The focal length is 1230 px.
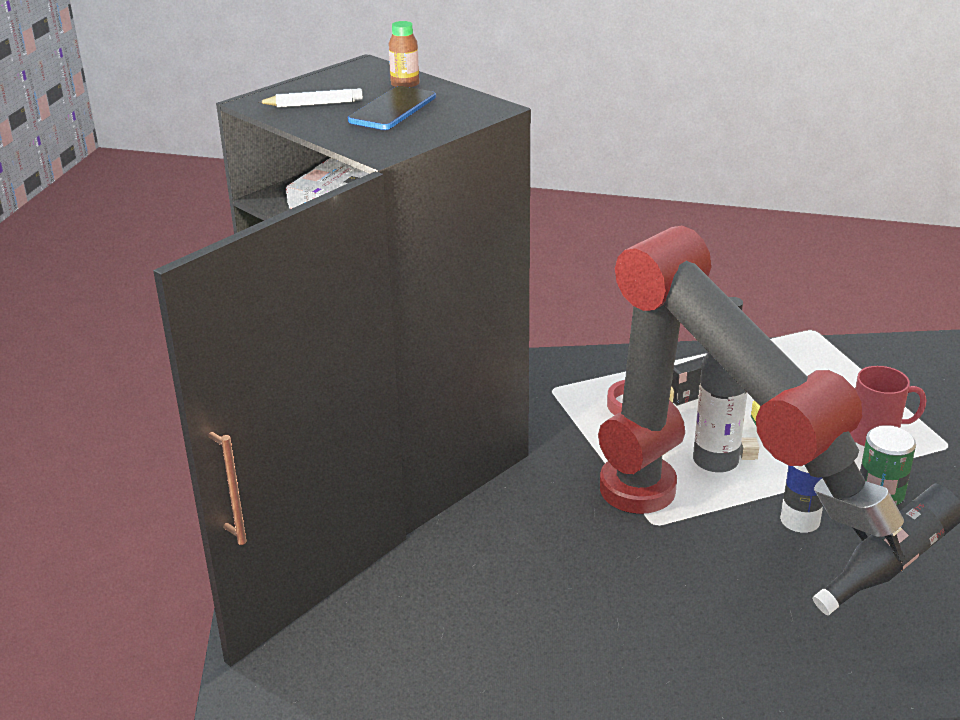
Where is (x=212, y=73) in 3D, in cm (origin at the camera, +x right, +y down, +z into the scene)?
(-103.1, -110.5, 472.3)

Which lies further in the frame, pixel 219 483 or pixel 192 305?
pixel 219 483

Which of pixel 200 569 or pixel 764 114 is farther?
pixel 764 114

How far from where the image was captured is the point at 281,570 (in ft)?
5.49

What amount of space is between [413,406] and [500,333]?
0.619ft

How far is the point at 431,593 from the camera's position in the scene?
1780 mm

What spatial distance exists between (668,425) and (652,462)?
0.07m

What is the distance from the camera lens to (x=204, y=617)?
9.013ft

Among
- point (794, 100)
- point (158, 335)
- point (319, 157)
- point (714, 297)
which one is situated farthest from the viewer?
point (794, 100)

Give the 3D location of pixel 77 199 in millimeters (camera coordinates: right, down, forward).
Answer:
(-1515, -604, 4613)

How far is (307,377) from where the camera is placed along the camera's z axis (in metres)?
1.57

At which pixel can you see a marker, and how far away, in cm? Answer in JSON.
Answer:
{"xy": [314, 98], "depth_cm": 174.4}

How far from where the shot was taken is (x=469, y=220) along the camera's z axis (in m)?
1.72

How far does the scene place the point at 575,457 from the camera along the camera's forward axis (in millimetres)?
2048

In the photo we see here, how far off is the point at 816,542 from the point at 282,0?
130.52 inches

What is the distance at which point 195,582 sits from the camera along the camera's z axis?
9.329 feet

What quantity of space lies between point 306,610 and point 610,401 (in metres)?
0.68

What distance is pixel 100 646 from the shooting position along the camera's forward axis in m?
2.68
